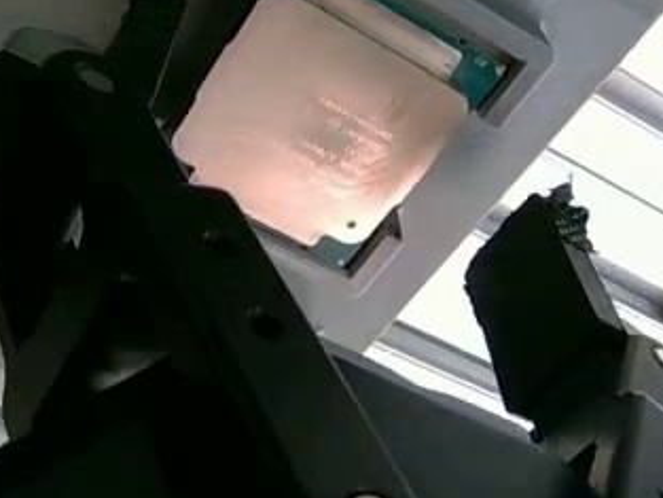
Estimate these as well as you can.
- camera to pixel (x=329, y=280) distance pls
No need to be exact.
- 17 cm or so.
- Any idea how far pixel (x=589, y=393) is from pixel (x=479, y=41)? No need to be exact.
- Looks like 6 cm.
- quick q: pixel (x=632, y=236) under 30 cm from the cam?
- yep
